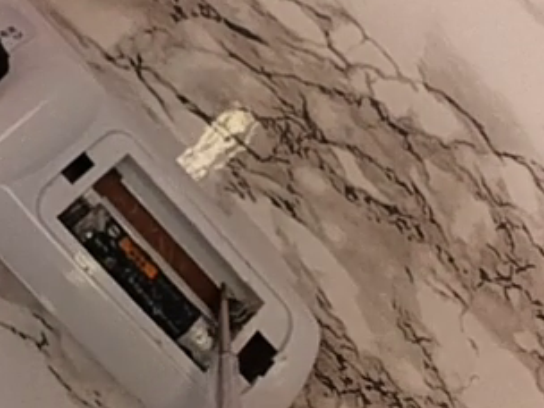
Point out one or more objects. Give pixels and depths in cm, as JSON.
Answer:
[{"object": "remote", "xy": [34, 127], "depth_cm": 12.1}, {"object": "battery", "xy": [129, 263], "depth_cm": 12.8}]

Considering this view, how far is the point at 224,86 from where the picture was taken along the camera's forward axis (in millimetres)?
162

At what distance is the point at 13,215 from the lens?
4.72 inches

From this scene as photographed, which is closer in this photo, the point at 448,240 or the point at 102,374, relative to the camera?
the point at 102,374

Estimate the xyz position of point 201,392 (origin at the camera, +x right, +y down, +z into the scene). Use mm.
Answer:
(-15, 40, 127)

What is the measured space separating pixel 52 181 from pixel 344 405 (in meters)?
0.098

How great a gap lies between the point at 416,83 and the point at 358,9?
0.029m

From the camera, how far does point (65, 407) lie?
13.6 centimetres

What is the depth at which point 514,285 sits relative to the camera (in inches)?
7.61

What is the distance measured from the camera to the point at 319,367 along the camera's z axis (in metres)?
0.162

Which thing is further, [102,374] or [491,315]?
[491,315]

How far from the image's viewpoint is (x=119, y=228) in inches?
5.08

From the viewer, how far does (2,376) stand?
5.15 inches

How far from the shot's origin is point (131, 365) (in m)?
0.125

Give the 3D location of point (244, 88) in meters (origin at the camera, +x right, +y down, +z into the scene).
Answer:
(-0.007, -0.031, 0.165)

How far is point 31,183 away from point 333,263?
8.4cm

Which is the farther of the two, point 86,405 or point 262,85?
point 262,85

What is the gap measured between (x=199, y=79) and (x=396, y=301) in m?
0.083
